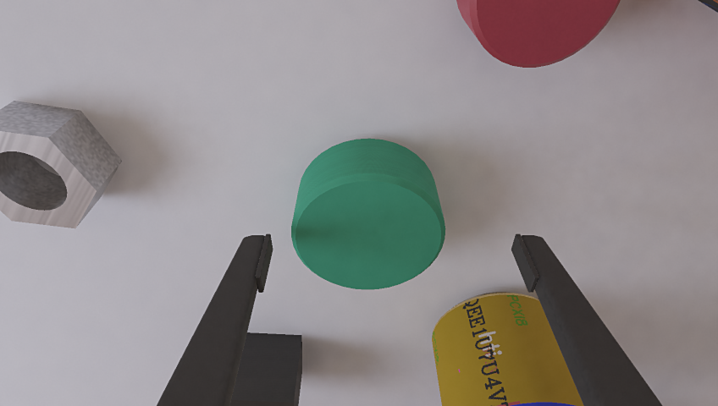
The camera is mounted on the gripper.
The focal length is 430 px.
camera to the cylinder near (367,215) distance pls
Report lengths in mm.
123 millimetres

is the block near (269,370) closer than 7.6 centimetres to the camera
no

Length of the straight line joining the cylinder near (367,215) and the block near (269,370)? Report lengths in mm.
95 millimetres

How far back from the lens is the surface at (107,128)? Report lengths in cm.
13.2 centimetres

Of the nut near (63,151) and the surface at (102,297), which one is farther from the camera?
the surface at (102,297)

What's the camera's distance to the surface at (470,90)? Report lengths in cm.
12.4 centimetres

